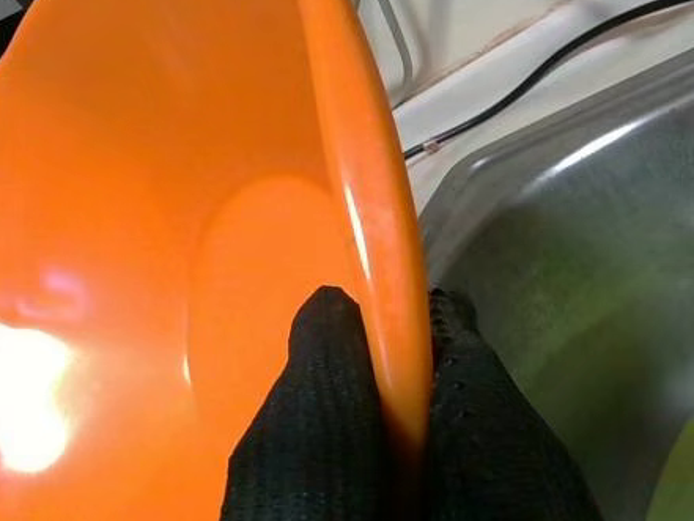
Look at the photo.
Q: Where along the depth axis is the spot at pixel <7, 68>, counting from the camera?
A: About 7.4 in.
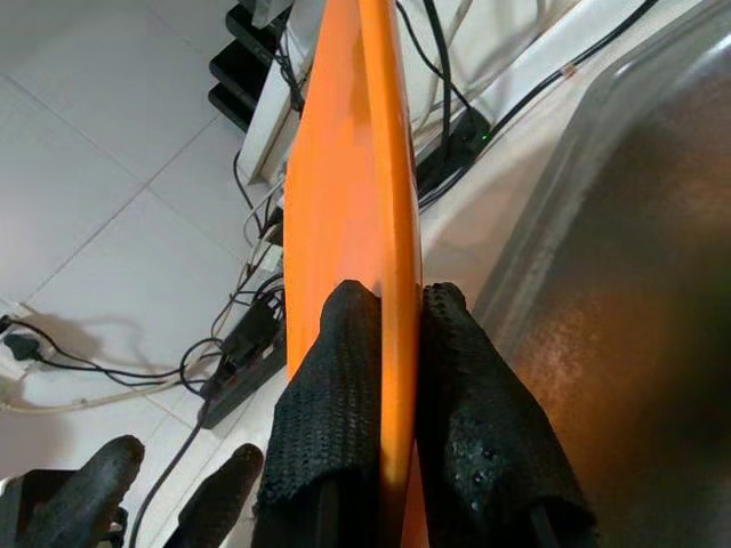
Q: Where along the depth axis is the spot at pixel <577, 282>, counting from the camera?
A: About 8.5 in.
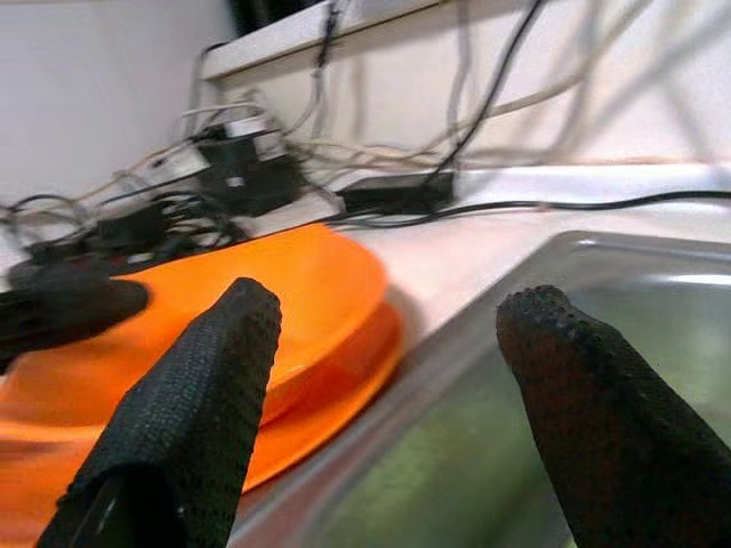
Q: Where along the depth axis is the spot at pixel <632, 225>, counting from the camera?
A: About 13.8 in.
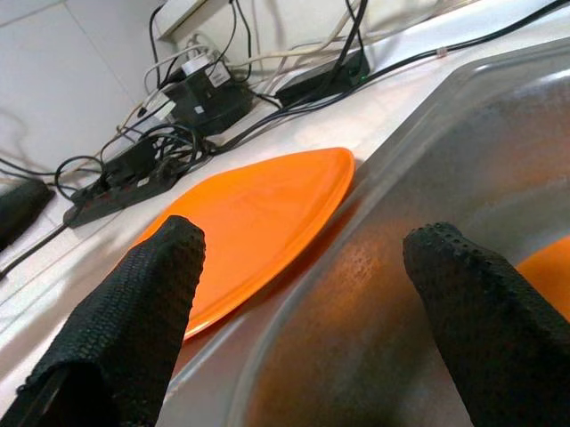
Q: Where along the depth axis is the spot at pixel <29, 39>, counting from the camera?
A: About 25.1 in.
